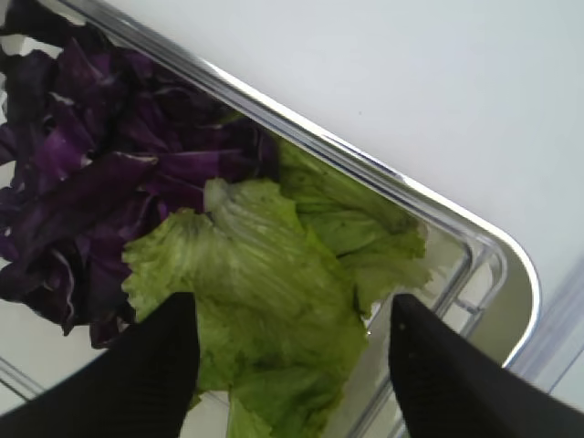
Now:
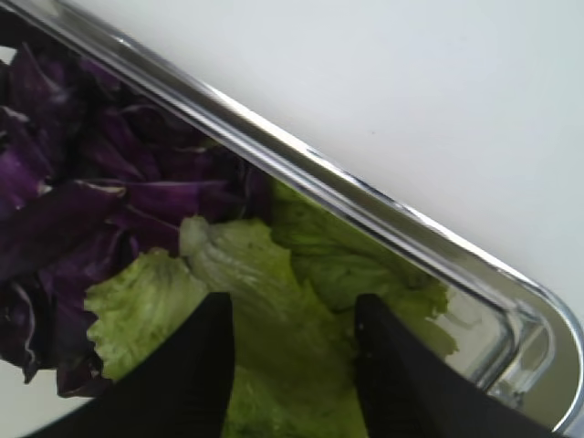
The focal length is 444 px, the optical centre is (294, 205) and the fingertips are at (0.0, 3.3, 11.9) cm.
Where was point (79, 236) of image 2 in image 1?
[115, 203]
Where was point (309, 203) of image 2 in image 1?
[309, 167]
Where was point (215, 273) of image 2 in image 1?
[234, 224]
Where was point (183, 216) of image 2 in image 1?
[206, 179]
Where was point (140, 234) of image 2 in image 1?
[169, 198]
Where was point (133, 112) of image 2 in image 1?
[164, 95]
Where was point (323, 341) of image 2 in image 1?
[323, 272]
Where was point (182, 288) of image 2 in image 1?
[207, 238]
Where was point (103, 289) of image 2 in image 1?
[138, 245]
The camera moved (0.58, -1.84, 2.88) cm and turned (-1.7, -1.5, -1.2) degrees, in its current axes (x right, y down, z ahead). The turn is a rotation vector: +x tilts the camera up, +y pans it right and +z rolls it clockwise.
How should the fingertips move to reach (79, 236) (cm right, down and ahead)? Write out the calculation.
Same point in image 1: (115, 203)
Lens distortion: small
Corrected for the turn = (115, 203) rotated by (1.7, 1.5, 1.2) degrees = (128, 186)
Parallax in y = 186 − 236 = -50 px
Pixels from centre = 186 − 205 = -19 px
Depth = (focal length × move down − pixels from centre × move ahead) / parallax = (444 × (-1.84) − (-19) × 2.88) / (-50) = (-816.96 − (-54.72)) / (-50) = -762.24 / (-50) = 15.2 cm
Right of the camera = (x − centre x) × depth / focal length = (79 − 294) × 15.2 / 444 = -7.4 cm
Down from the camera = (y − centre y) × depth / focal length = (236 − 205) × 15.2 / 444 = 1.1 cm
From the fingertips = (right, down, depth) − fingertips = (-7.4, 1.1, 15.2) − (0.0, 3.3, 11.9) = (-7.4, -2.2, 3.3) cm
Between the fingers? no
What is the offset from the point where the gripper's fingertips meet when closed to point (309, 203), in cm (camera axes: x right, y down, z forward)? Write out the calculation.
Same point in image 1: (309, 167)
Lens distortion: small
Corrected for the turn = (309, 167) rotated by (1.7, 1.5, 1.2) degrees = (322, 154)
Parallax in y = 154 − 203 = -49 px
Pixels from centre = 154 − 205 = -51 px
Depth = (focal length × move down − pixels from centre × move ahead) / parallax = (444 × (-1.84) − (-51) × 2.88) / (-49) = (-816.96 − (-146.88)) / (-49) = -670.08 / (-49) = 13.7 cm
Right of the camera = (x − centre x) × depth / focal length = (309 − 294) × 13.7 / 444 = 0.5 cm
Down from the camera = (y − centre y) × depth / focal length = (203 − 205) × 13.7 / 444 = -0.1 cm
From the fingertips = (right, down, depth) − fingertips = (0.5, -0.1, 13.7) − (0.0, 3.3, 11.9) = (0.5, -3.4, 1.8) cm
Between the fingers? no
